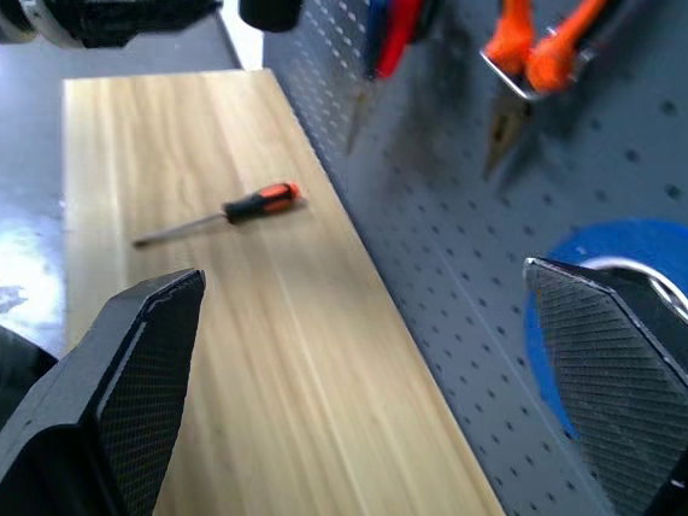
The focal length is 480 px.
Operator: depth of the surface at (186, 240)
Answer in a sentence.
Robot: Seen from the camera, the surface at (186, 240) lies at a depth of 0.464 m.
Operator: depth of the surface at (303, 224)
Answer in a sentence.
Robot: Seen from the camera, the surface at (303, 224) lies at a depth of 0.501 m.
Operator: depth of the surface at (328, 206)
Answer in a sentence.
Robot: Seen from the camera, the surface at (328, 206) lies at a depth of 0.526 m.
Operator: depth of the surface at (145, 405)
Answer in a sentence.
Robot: Seen from the camera, the surface at (145, 405) lies at a depth of 0.071 m.
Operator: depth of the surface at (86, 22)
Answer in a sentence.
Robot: Seen from the camera, the surface at (86, 22) lies at a depth of 0.296 m.
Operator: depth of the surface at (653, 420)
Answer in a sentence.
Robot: Seen from the camera, the surface at (653, 420) lies at a depth of 0.068 m.
